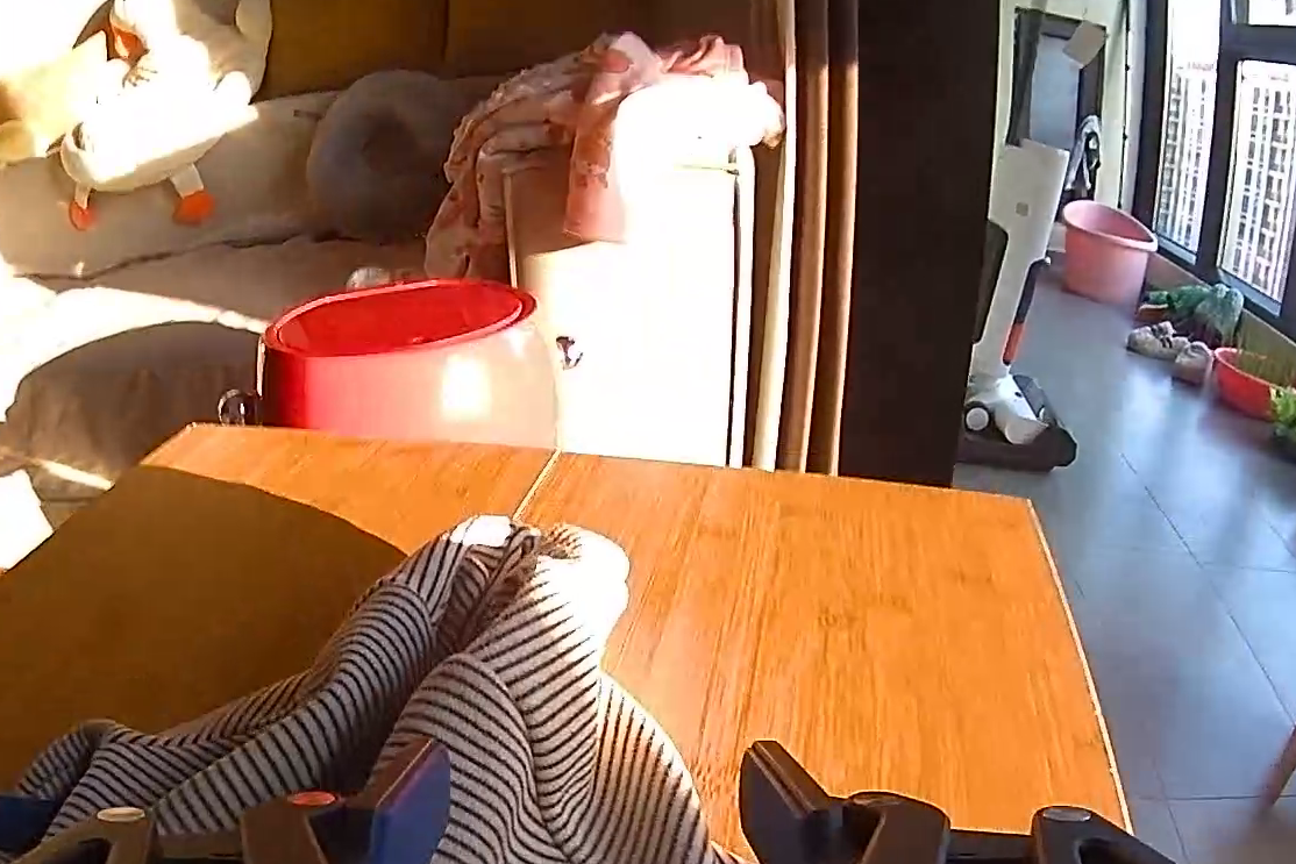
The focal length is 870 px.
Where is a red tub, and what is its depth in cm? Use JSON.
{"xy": [415, 356], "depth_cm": 58.5}
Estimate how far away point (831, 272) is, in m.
1.012
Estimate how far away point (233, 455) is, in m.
0.518
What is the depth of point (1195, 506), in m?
1.544
